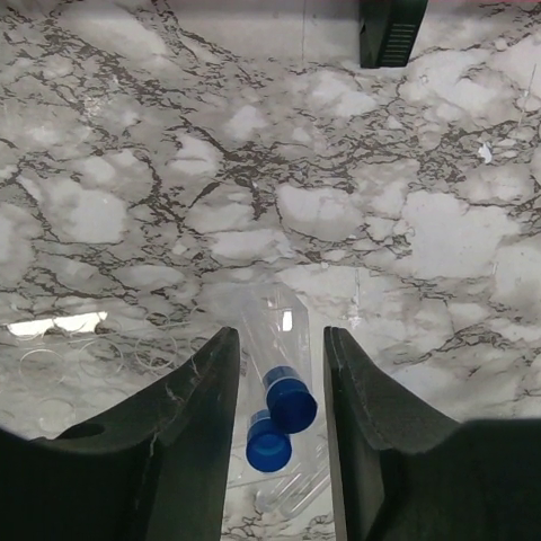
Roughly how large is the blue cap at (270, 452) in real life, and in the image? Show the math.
Real span ≈ 1.3 cm
Edge pixels: (250, 426), (282, 467)
Span in pixels = √((282 - 250)² + (467 - 426)²) = 52 px
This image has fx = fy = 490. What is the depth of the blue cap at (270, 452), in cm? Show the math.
Distance = focal length · real span / span in pixels = 490 · 1.3 / 52 = 12.2 cm
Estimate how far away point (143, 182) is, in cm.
18.9
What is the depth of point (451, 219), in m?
0.230
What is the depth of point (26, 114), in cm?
17.2
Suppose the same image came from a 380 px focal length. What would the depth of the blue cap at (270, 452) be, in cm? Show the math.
Distance = focal length · real span / span in pixels = 380 · 1.3 / 52 = 9.5 cm
